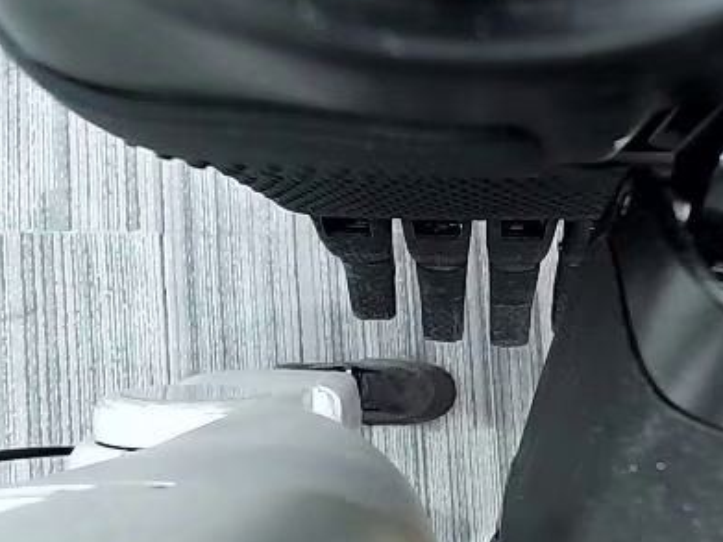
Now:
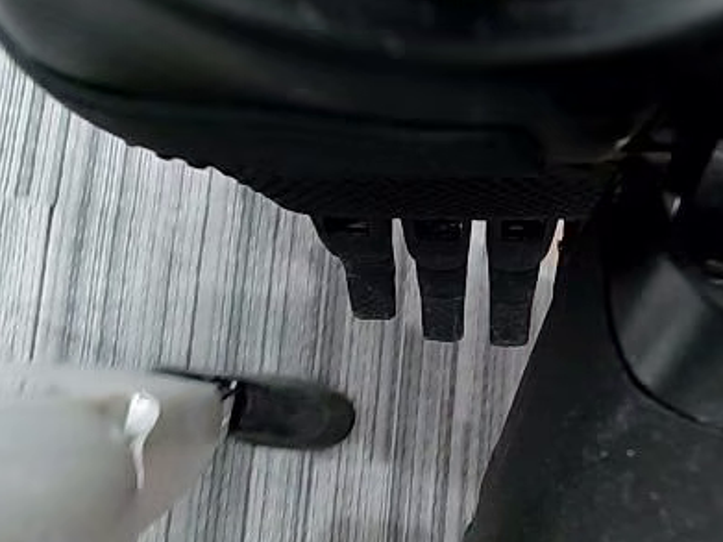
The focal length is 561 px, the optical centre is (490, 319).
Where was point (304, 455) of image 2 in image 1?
[416, 429]
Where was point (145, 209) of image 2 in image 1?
[240, 225]
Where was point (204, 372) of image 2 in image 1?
[317, 364]
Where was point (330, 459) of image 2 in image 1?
[439, 430]
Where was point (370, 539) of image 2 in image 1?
[486, 498]
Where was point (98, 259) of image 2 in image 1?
[209, 277]
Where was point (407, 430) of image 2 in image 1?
[504, 393]
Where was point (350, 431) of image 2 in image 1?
[453, 402]
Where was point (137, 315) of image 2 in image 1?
[251, 322]
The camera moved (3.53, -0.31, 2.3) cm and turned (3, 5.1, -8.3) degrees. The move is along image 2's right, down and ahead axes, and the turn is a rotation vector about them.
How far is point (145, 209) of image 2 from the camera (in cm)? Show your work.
Same point in image 1: (240, 225)
Lens distortion: small
With the camera's turn undone = (240, 225) rotated by (-3, -5.1, 8.3) degrees = (195, 212)
Shift in x = 195 - 145 = 50 px
Pixels from centre = 195 - 490 = -295 px
Depth = (focal length · move right - pixels from centre · move ahead) / shift = (561 · 3.53 - (-295) · 2.3) / 50 = (1980.33 - (-678.5)) / 50 = 2658.83 / 50 = 53.2 cm
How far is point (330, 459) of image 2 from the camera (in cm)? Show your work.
Same point in image 1: (439, 430)
Lens distortion: small
With the camera's turn undone = (439, 430) rotated by (-3, -5.1, 8.3) degrees = (369, 450)
Shift in x = 369 - 330 = 39 px
Pixels from centre = 369 - 490 = -121 px
Depth = (focal length · move right - pixels from centre · move ahead) / shift = (561 · 3.53 - (-121) · 2.3) / 39 = (1980.33 - (-278.3)) / 39 = 2258.63 / 39 = 57.9 cm
